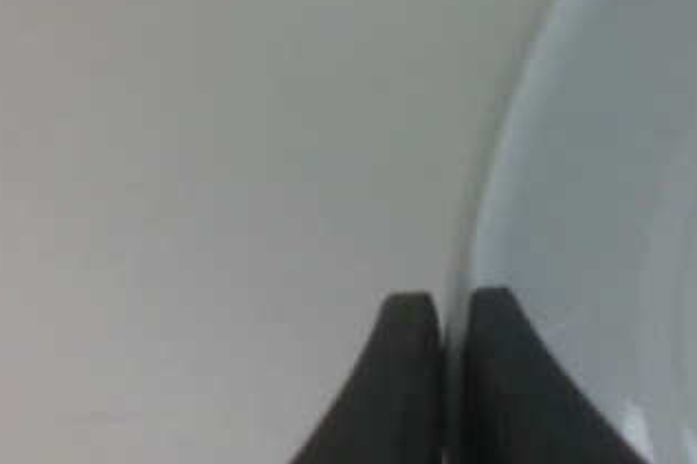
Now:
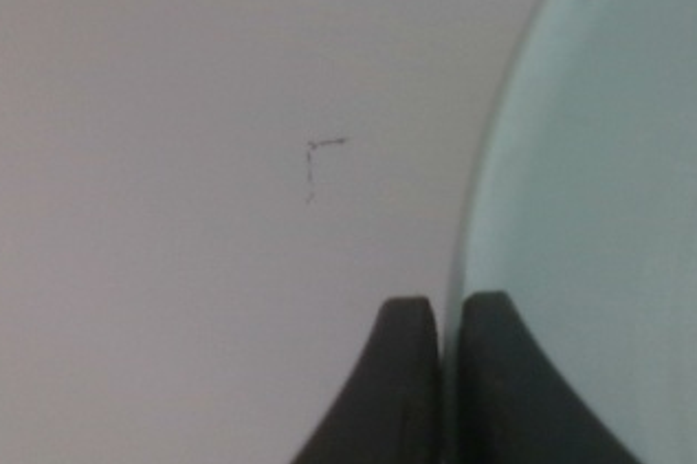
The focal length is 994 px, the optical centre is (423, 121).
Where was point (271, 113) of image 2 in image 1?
out of view
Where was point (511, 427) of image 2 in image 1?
on the gripper
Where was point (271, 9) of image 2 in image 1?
out of view
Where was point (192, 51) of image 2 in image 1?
out of view
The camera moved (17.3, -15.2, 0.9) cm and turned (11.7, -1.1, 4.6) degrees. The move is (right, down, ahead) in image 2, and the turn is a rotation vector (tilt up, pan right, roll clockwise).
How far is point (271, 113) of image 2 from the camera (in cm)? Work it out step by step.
Match in image 1: out of view, so can't triangulate
Depth by eye ~ 21.2 cm
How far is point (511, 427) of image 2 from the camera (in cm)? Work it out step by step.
Match in image 1: it moves with the camera, so can't triangulate
Depth by eye ~ 8.6 cm
